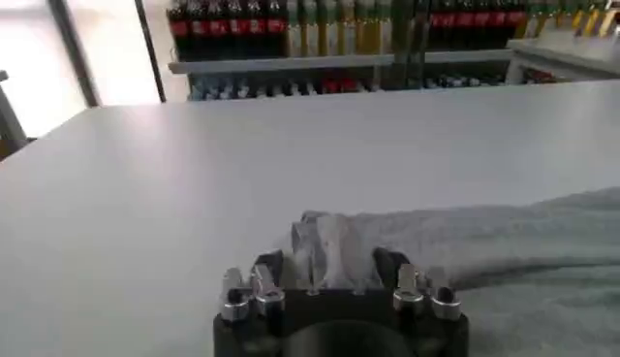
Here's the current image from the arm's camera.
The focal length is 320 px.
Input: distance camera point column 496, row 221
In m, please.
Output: Its depth is about 0.255 metres.
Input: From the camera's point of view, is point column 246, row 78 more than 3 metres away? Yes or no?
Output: no
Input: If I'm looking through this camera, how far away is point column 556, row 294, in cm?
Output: Its depth is about 19.9 centimetres.
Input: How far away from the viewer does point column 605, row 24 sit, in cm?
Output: I'd say 131.8 centimetres.
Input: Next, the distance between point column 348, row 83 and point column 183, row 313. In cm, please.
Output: Somewhere around 130.0 centimetres.
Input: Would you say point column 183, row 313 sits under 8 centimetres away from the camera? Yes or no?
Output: no
